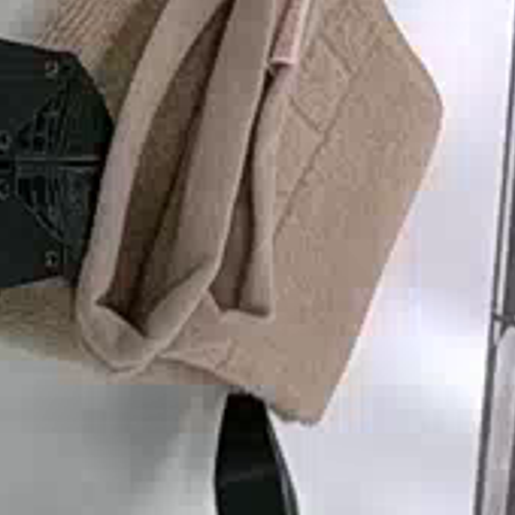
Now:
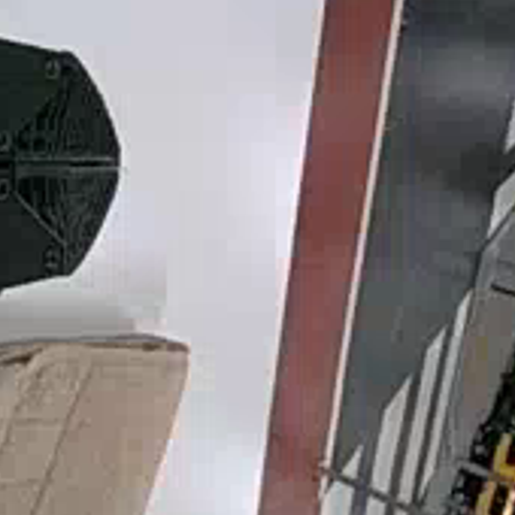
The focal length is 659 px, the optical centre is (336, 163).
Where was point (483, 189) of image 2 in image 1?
out of view
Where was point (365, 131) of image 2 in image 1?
out of view
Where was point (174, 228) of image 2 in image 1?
out of view
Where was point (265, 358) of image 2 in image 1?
[494, 104]
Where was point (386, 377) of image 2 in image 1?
out of view
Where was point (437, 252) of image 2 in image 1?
out of view
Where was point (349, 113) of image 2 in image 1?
out of view
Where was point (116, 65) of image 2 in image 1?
out of view
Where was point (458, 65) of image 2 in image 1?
out of view
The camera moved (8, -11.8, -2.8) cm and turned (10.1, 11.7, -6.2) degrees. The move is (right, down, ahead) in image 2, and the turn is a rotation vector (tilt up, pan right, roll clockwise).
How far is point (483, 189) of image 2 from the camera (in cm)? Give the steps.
Same point in image 1: out of view, so can't triangulate
Depth by eye ≈ 604.0 cm
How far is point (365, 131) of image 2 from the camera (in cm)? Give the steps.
Same point in image 1: out of view, so can't triangulate
Depth by eye ≈ 309.7 cm
